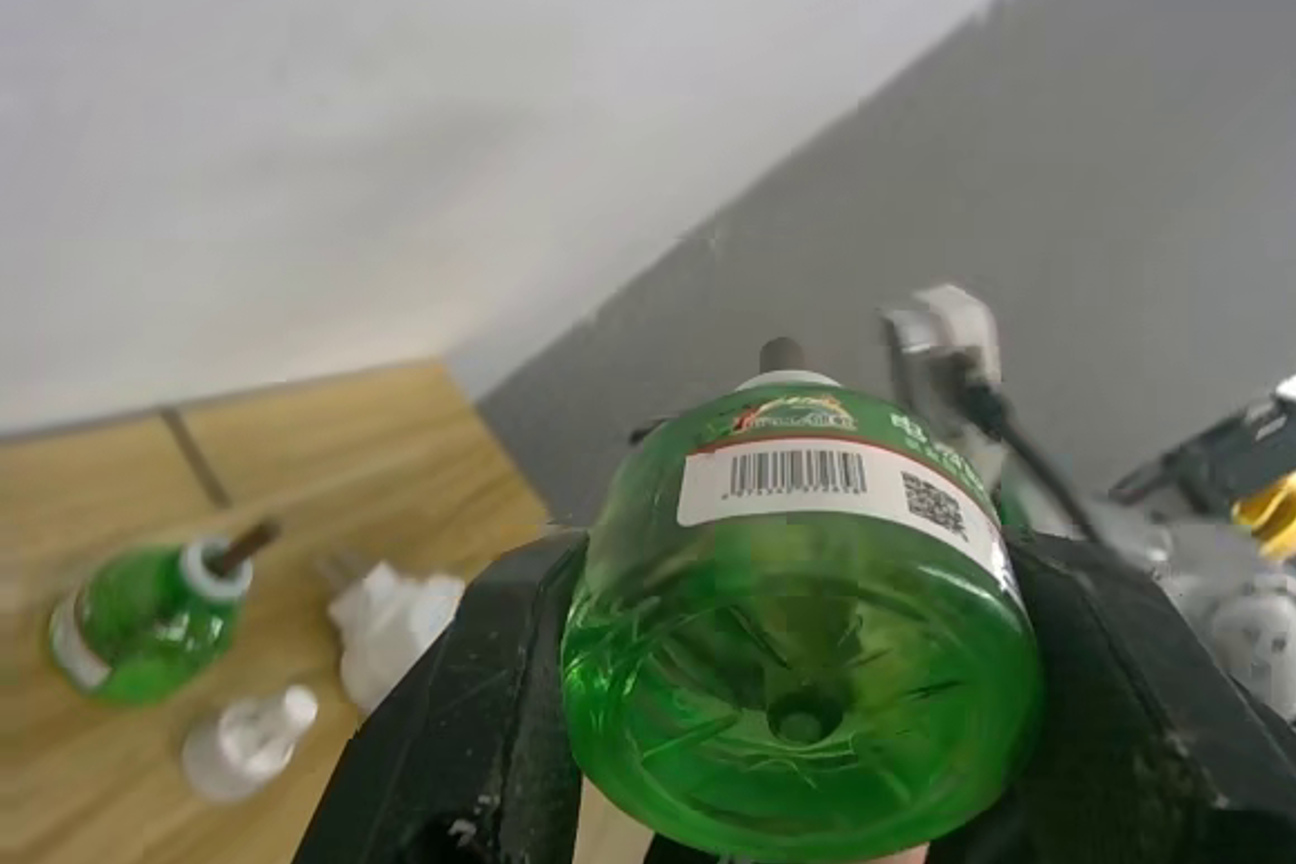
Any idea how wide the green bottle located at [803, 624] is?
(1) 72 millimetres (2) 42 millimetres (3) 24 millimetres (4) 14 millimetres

(2) 42 millimetres

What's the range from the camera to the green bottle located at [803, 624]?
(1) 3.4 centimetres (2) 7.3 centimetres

(2) 7.3 centimetres

